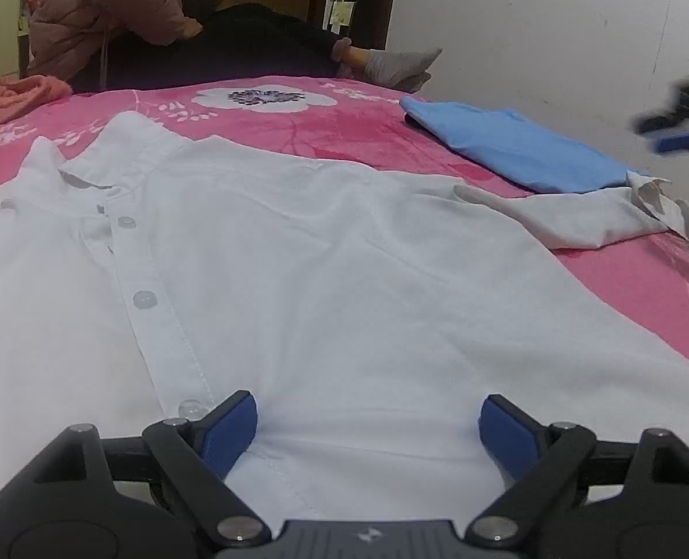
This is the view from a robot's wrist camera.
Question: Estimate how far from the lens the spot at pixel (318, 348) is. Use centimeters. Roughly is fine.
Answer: 17 cm.

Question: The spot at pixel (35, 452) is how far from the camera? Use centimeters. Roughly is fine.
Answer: 11 cm.

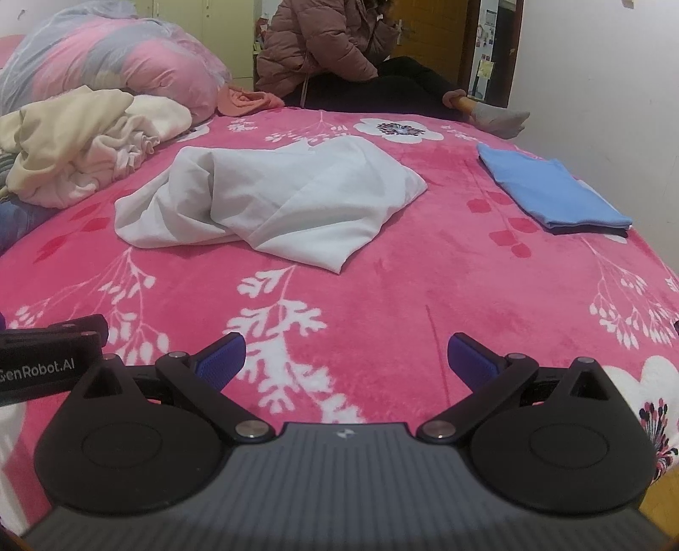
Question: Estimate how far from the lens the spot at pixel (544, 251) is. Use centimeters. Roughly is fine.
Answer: 35 cm.

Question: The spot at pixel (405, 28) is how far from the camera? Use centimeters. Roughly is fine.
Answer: 169 cm.

